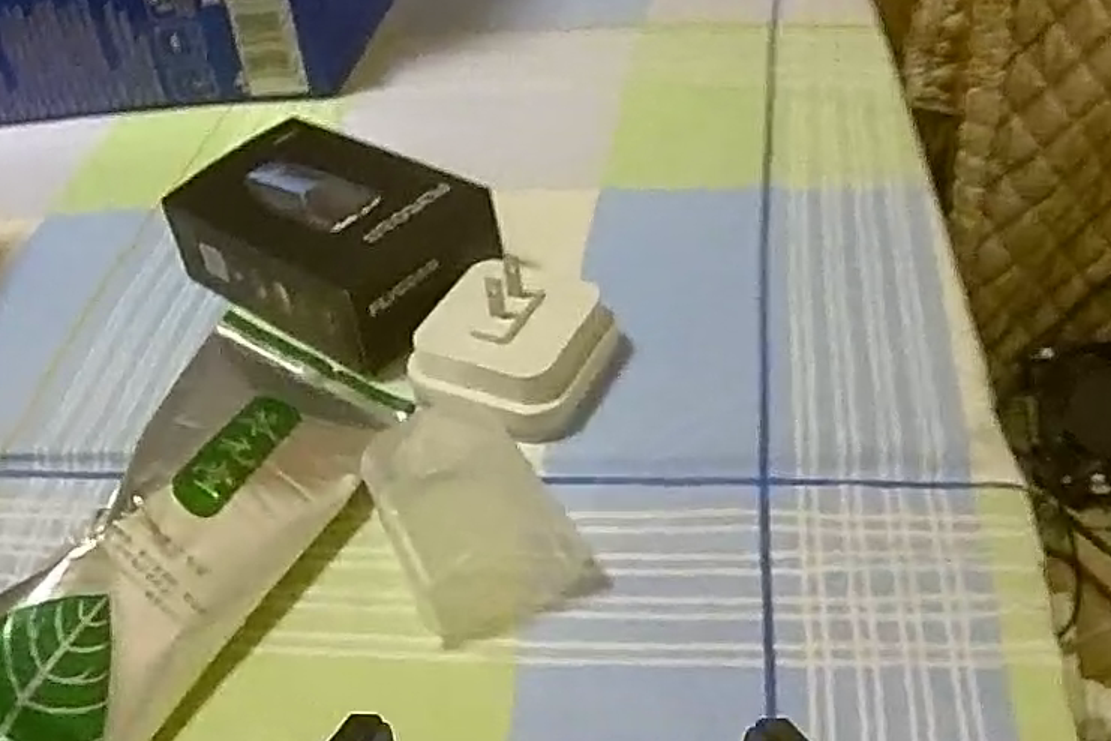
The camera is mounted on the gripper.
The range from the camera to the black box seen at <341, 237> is 41.4 centimeters.
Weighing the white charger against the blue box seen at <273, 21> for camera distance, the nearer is the white charger.
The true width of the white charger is 6.6 centimeters.
